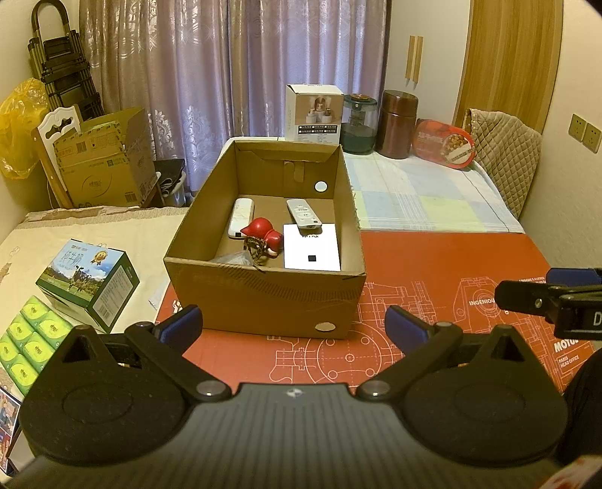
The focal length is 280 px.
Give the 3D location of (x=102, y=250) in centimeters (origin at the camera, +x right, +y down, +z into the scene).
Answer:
(-54.5, 3.2, 66.3)

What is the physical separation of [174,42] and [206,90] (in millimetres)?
381

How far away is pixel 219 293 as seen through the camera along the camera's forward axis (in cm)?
29.9

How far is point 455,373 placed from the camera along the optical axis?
59mm

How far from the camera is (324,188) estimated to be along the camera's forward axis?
1.909 feet

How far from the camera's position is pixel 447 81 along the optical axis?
31.23 inches

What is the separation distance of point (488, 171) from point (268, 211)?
0.830m

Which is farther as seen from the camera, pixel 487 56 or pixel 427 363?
pixel 487 56

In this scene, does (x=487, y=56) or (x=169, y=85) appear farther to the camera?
(x=169, y=85)

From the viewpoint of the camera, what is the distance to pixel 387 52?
1.275m

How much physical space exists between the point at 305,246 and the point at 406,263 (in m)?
0.182

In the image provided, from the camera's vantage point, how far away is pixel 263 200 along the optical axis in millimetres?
588

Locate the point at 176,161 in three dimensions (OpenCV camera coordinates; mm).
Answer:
(-783, -516, 1693)

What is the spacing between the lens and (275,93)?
148.3 centimetres

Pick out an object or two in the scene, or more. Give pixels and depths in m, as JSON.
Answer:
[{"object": "checked cloth", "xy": [432, 199], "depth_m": 0.624}, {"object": "cardboard box", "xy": [263, 293], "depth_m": 0.293}, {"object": "red mat", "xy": [432, 271], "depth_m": 0.452}]

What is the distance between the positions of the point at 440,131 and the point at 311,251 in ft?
2.030

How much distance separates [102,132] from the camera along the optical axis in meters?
0.879

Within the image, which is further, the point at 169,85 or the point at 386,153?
the point at 169,85
